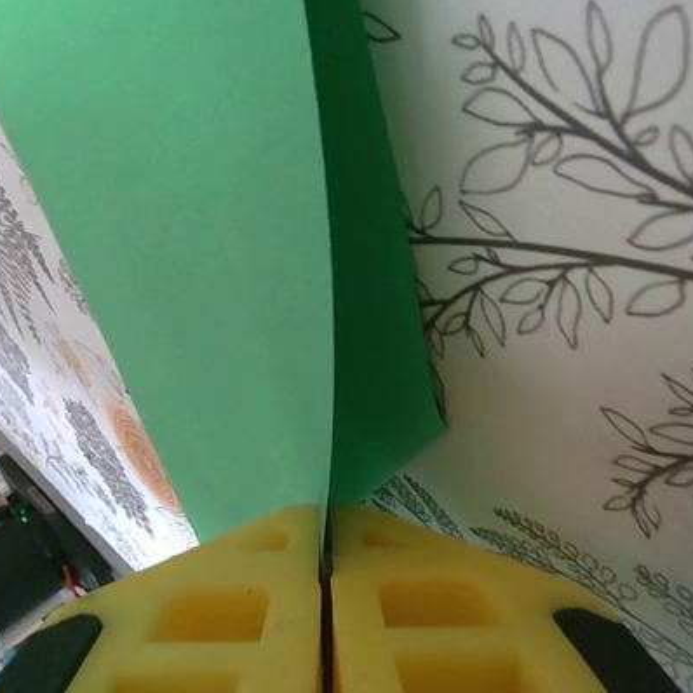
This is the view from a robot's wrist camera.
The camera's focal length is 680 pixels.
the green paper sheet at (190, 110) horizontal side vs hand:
left
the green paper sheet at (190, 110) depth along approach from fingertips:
1.5 cm
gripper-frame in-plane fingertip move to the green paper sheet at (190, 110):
left by 1.7 cm / up by 5.5 cm
